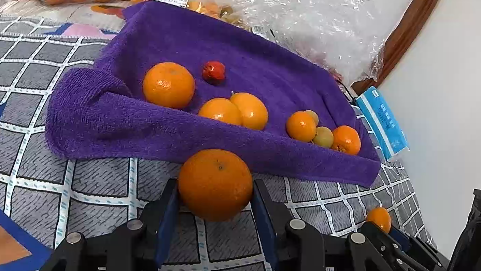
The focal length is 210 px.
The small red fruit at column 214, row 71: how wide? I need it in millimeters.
About 23 millimeters.
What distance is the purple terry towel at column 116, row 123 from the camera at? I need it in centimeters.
About 10.9 centimeters.
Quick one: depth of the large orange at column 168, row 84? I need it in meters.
Around 0.147 meters.
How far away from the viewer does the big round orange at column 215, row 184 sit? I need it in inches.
The big round orange at column 215, row 184 sits about 4.0 inches away.
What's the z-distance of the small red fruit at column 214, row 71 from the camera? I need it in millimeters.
Estimated at 201 millimeters.
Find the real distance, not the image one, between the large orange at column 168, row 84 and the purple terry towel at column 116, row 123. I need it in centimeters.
Just about 5.2 centimeters.
